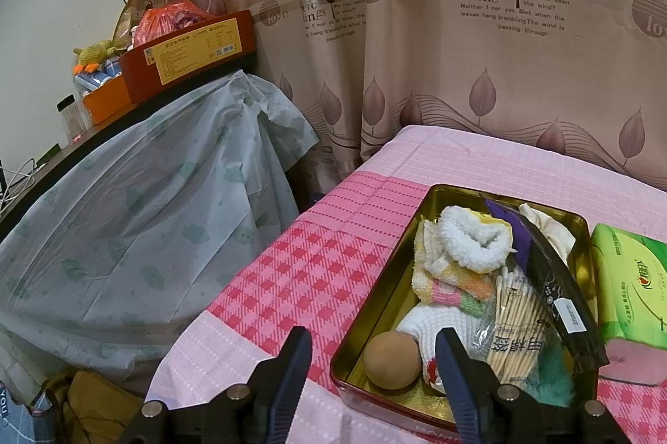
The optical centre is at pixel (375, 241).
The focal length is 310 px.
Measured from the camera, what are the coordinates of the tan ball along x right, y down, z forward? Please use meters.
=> [0.013, 0.073, 0.187]
